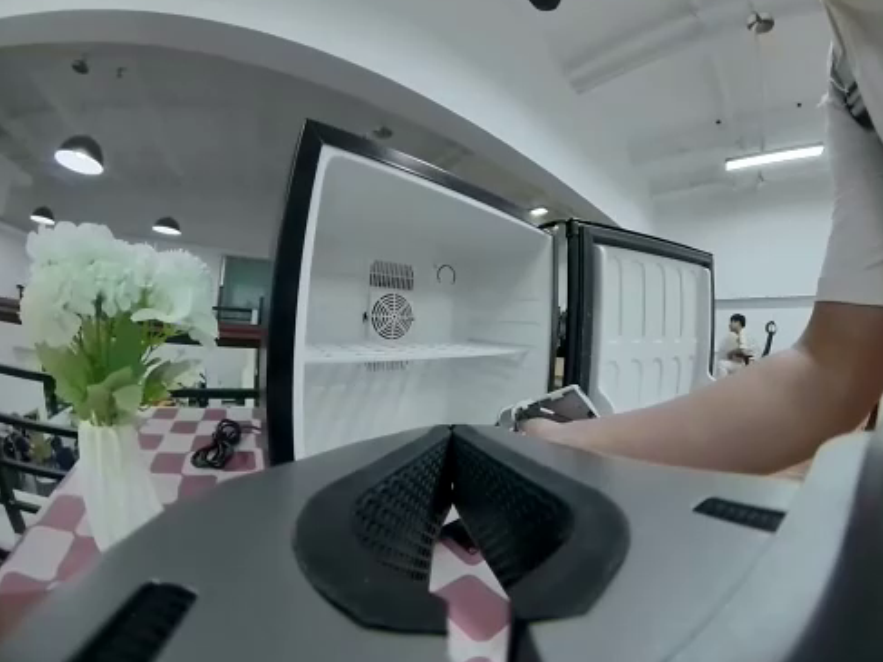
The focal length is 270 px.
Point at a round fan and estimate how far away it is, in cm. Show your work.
Position in the image: (392, 312)
Endpoints: (376, 332), (406, 302)
Size in the image = sqrt((406 - 376)^2 + (332 - 302)^2) = 42 px
Physical size: about 7.7 cm
Distance from the camera = focal length * physical size / size in the image = 270 * 7.7 / 42 = 49.5 cm
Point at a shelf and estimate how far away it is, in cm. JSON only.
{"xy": [421, 354], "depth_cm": 33.1}
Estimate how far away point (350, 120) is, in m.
2.42
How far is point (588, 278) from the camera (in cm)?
40.9
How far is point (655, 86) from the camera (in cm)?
200.9
